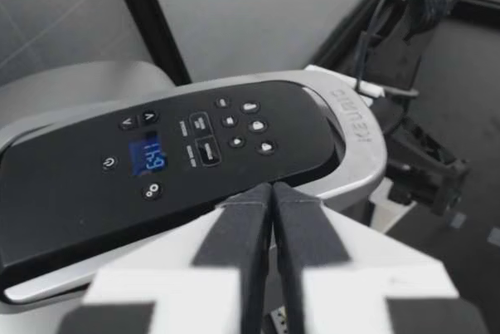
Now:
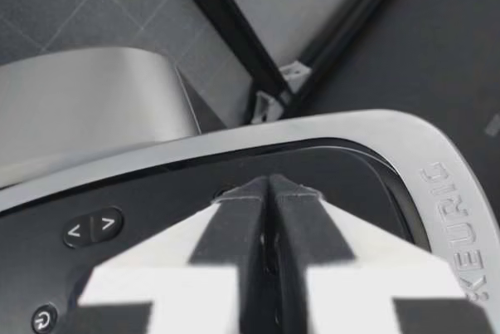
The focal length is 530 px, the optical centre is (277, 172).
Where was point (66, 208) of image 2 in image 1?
[118, 116]
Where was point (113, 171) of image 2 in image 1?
[148, 99]
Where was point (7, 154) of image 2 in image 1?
[68, 103]
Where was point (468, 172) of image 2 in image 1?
[357, 93]
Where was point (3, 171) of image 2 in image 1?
[67, 110]
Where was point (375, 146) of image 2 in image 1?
[305, 83]
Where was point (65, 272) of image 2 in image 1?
[119, 144]
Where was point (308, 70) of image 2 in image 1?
hidden
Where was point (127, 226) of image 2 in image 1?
[160, 119]
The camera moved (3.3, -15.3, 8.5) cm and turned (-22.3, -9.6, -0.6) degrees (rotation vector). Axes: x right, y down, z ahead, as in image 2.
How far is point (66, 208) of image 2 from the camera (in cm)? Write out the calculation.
Same point in image 1: (118, 116)
Lens distortion: small
With the camera's turn undone = (118, 116) rotated by (22.3, 9.6, 0.6) degrees = (200, -109)
Parallax in y = -109 - 208 = -317 px
Pixels from centre = -109 - 172 = -281 px
Depth = (focal length * move down - pixels from centre * move ahead) / parallax = (530 * (-15.3) - (-281) * 8.5) / (-317) = (-8109 - (-2388.5)) / (-317) = -5720.5 / (-317) = 18.0 cm
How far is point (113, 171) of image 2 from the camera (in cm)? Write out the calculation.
Same point in image 1: (148, 99)
Lens distortion: small
With the camera's turn undone = (148, 99) rotated by (22.3, 9.6, 0.6) degrees = (231, -132)
Parallax in y = -132 - 171 = -303 px
Pixels from centre = -132 - 172 = -304 px
Depth = (focal length * move down - pixels from centre * move ahead) / parallax = (530 * (-15.3) - (-304) * 8.5) / (-303) = (-8109 - (-2584)) / (-303) = -5525 / (-303) = 18.2 cm
